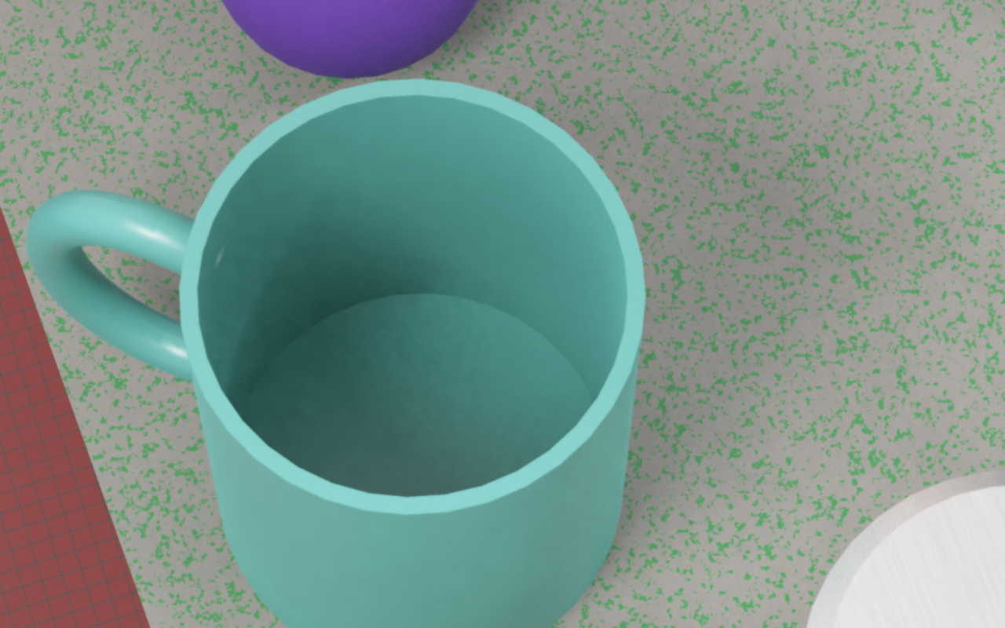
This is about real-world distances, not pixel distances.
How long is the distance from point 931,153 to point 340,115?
154mm

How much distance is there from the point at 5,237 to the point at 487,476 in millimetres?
898

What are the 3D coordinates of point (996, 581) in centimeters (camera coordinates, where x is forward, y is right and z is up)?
(61.7, 8.0, -4.3)

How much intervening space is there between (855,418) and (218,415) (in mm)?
158

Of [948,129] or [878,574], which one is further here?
[948,129]

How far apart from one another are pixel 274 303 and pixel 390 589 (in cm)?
7.1

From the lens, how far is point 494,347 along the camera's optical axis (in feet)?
2.438

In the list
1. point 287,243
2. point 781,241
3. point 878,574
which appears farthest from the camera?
point 781,241

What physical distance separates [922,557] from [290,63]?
0.621 feet

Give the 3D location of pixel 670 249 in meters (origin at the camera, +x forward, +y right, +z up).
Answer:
(0.755, 0.033, 0.013)

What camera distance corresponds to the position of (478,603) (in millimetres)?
686

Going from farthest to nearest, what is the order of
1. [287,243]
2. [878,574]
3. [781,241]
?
[781,241], [287,243], [878,574]

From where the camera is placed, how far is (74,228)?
667 mm

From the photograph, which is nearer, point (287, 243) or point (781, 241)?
point (287, 243)

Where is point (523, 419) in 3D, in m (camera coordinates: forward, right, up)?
(0.738, 0.004, -0.020)

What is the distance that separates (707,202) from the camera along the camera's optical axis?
758 millimetres

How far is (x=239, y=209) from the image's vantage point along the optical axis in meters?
0.662

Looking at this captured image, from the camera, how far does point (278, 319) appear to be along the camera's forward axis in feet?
2.383

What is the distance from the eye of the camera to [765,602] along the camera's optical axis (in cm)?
72.9

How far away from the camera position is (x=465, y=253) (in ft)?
2.373

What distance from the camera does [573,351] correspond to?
733mm

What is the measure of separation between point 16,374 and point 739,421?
877mm
